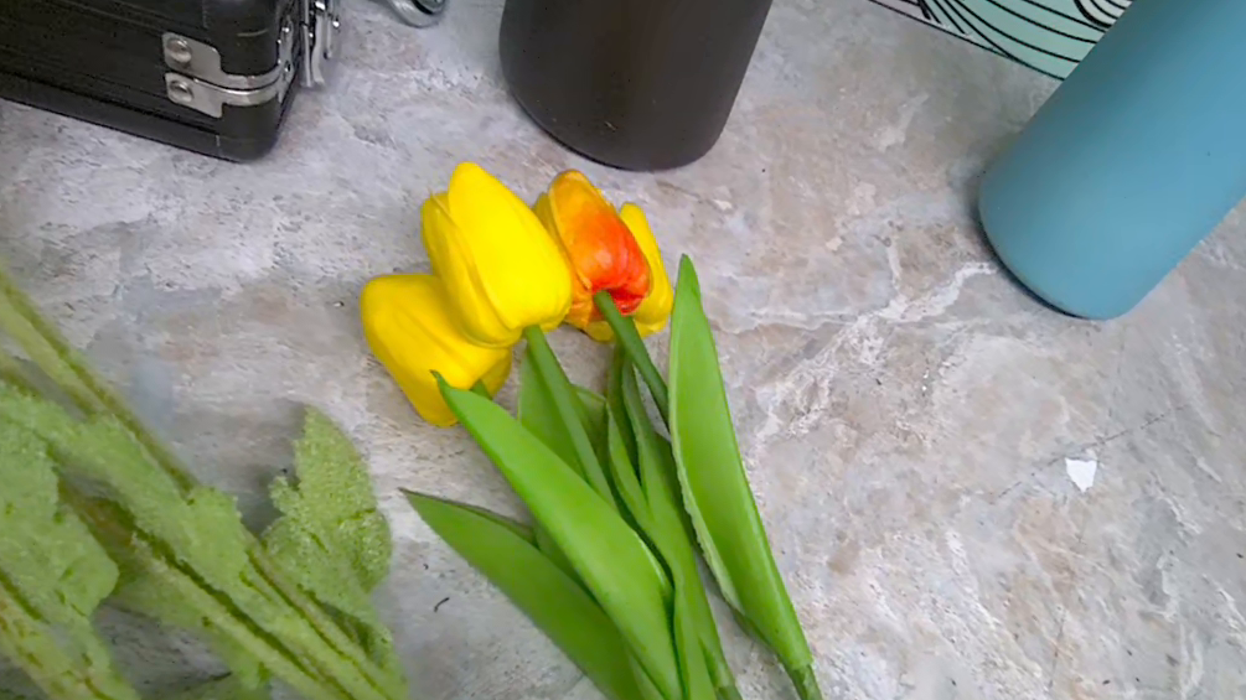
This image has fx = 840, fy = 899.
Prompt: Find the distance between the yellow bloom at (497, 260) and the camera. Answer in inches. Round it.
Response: 9 in.

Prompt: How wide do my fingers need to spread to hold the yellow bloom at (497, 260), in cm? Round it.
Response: 3 cm.

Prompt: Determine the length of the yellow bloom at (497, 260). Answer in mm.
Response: 45 mm.

